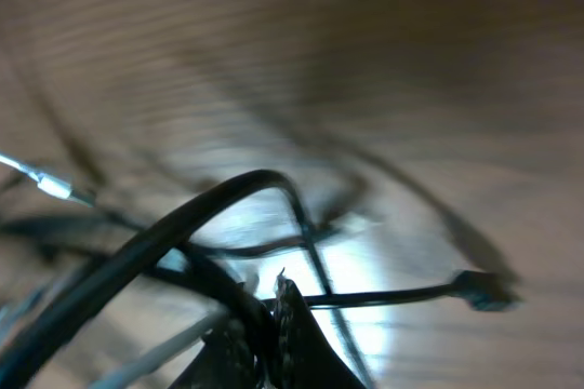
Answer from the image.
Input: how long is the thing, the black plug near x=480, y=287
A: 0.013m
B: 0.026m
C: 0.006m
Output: B
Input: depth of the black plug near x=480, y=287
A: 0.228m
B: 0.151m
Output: B
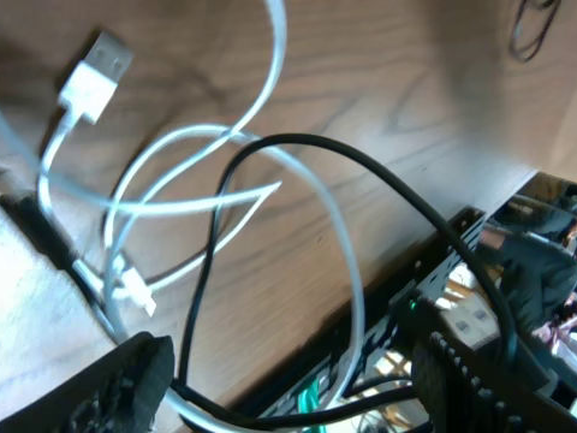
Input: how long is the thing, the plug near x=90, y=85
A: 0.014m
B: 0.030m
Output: B
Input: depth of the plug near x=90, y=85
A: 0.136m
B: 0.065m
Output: A
